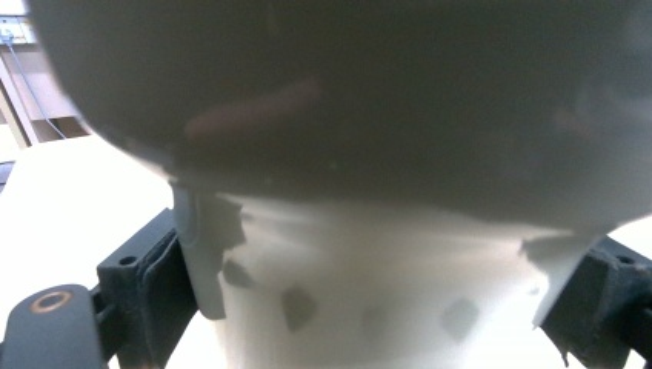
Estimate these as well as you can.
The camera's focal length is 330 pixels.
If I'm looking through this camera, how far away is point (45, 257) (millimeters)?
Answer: 225 mm
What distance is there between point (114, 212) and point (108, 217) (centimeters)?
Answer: 0.7 cm
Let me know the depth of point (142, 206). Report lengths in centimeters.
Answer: 28.3 cm
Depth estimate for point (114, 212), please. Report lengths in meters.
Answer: 0.270 m
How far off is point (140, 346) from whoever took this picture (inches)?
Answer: 2.7 in
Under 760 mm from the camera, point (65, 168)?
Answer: yep
